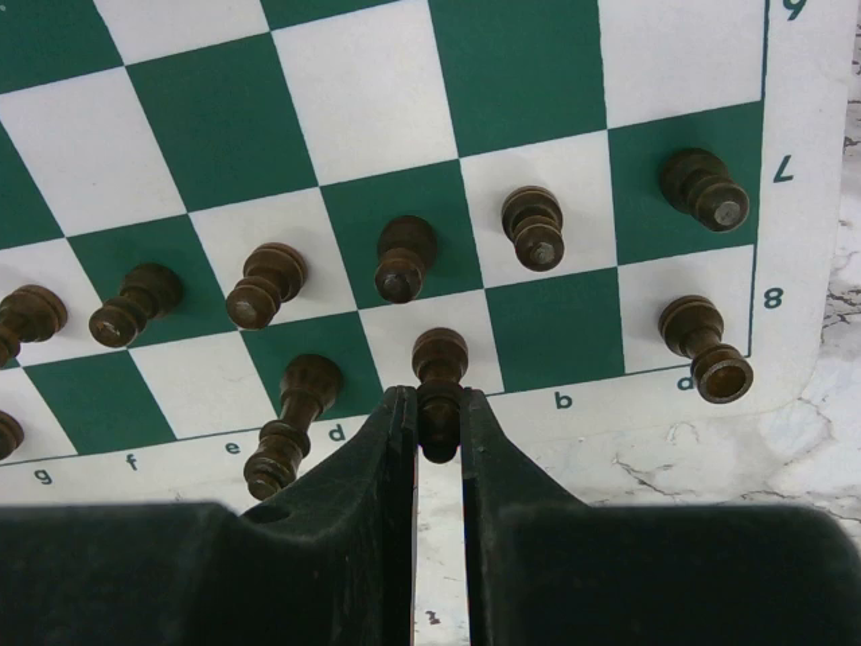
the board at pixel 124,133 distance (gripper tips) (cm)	10.4
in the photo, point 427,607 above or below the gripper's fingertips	below
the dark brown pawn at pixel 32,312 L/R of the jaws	left
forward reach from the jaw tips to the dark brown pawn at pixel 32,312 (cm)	2.6
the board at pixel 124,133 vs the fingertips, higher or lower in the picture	higher
